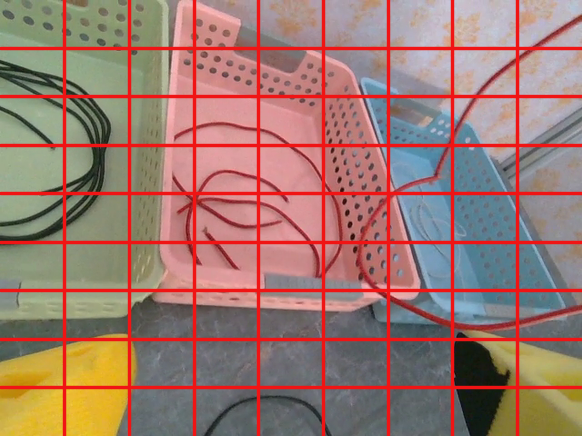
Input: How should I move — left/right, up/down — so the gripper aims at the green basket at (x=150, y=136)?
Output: 11.5 centimeters to the left and 0.6 centimeters up should do it.
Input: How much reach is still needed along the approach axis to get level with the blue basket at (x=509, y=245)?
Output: Roughly 31.8 centimeters ahead of the tips.
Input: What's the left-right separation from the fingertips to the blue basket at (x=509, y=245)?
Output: 27.2 centimeters to the right or so.
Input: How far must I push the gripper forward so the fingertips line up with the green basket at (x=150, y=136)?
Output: That'd be 22.0 centimeters.
